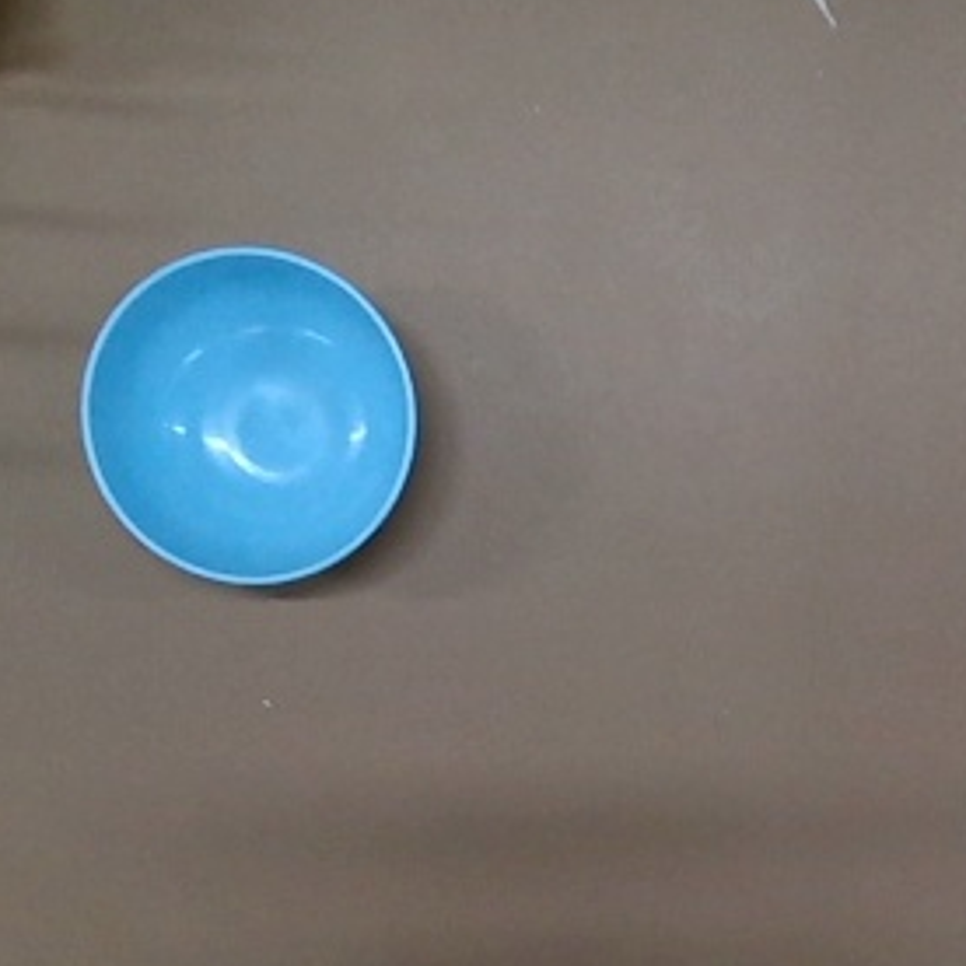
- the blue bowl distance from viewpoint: 57.9 centimetres
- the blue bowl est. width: 13.3 centimetres
